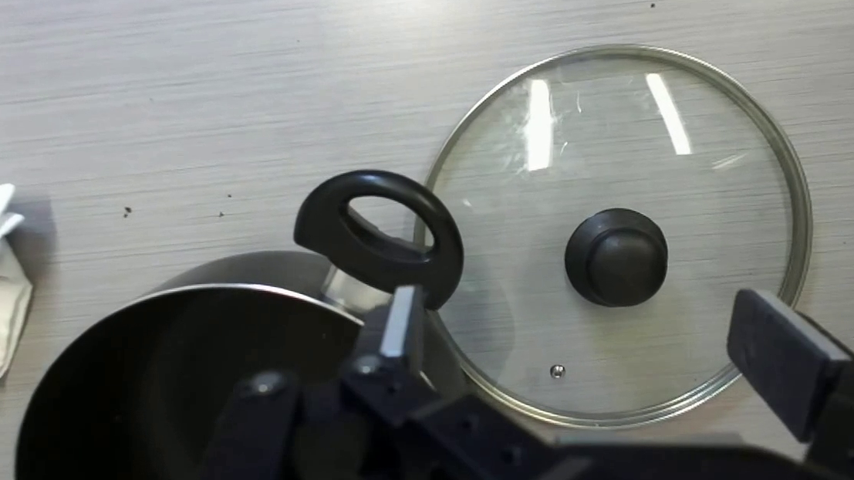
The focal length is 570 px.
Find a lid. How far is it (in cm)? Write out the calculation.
Location: (616, 180)
Opposite edges: (603, 46), (641, 422)
Size in pixels = sqrt((641 - 603)^2 + (422 - 46)^2) = 378 px
True size ≈ 25.6 cm
Depth = focal length * true size / size in pixels = 570 * 25.6 / 378 = 38.6 cm
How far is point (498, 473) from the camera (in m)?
0.08
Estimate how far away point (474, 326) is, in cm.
39.1
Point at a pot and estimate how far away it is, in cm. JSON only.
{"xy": [260, 312], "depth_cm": 38.5}
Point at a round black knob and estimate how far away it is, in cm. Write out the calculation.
Location: (616, 245)
Opposite edges: (565, 257), (667, 257)
Size in pixels = 667 - 565 = 102 px
True size ≈ 6.1 cm
Depth = focal length * true size / size in pixels = 570 * 6.1 / 102 = 34.1 cm
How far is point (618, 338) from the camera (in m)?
0.39
